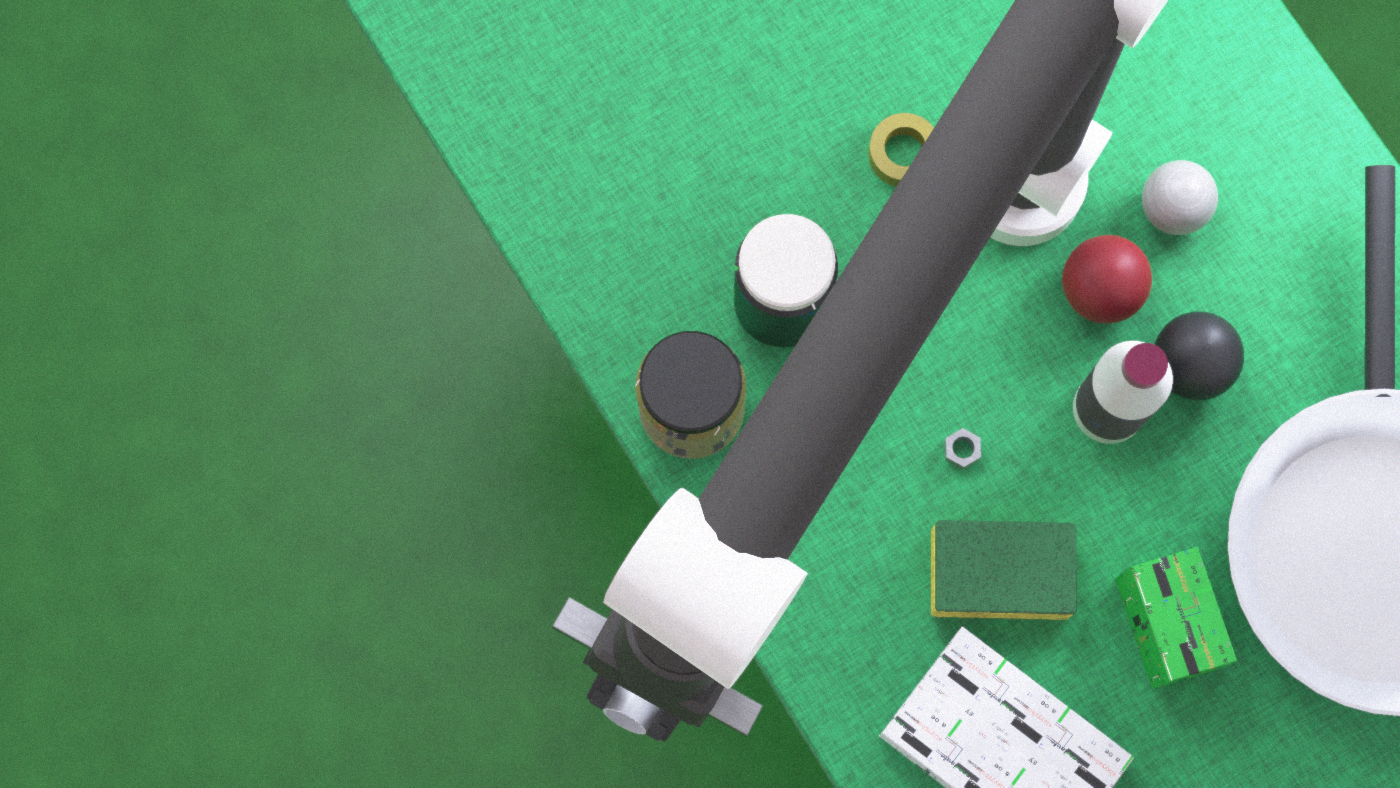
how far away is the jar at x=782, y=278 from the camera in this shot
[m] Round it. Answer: In camera coordinates, the jar at x=782, y=278 has a depth of 1.6 metres.
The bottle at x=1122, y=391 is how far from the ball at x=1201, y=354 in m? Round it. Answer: A straight line from the ball at x=1201, y=354 to the bottle at x=1122, y=391 would be 0.1 metres long.
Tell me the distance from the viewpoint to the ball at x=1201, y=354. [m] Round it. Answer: Measured from the camera, the ball at x=1201, y=354 is 1.7 metres away.
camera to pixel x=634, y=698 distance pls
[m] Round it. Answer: The z-distance from the camera to pixel x=634, y=698 is 1.4 metres.
